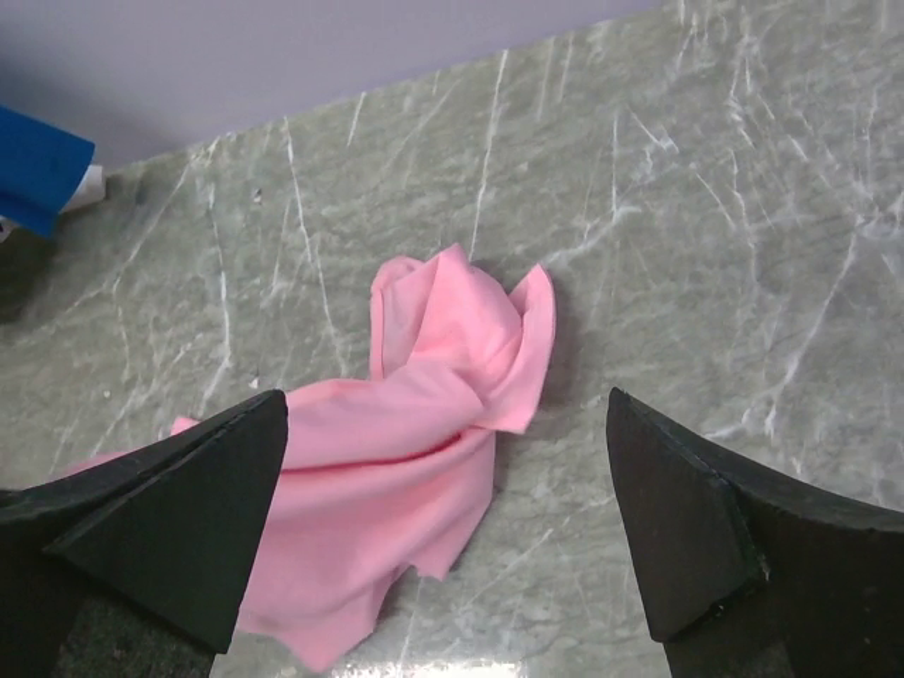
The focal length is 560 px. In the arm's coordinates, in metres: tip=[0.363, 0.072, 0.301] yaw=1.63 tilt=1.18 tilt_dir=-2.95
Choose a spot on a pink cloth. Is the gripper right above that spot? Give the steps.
Pink cloth: pixel (384, 488)
Where the gripper would land: (575, 466)
Error right in the image ≈ -0.127 m
Error up in the image ≈ -0.018 m
Image right, in the arm's axes = (cos(yaw), sin(yaw)) = (cos(1.63), sin(1.63)) = (-0.059, 0.998)
Image up, in the arm's axes = (-sin(yaw), cos(yaw)) = (-0.998, -0.059)
Move = error right · image right + error up · image up = -0.127 · (-0.059, 0.998) + (-0.018) · (-0.998, -0.059) = (0.025, -0.126) m
New position = tip + move = (0.363, 0.072) + (0.025, -0.126) = (0.388, -0.054) m
Length of the move = √(0.025² + (-0.126)²) = 0.128 m
Lined up (within 0.02 m)? 0.128 ≥ 0.02, so no
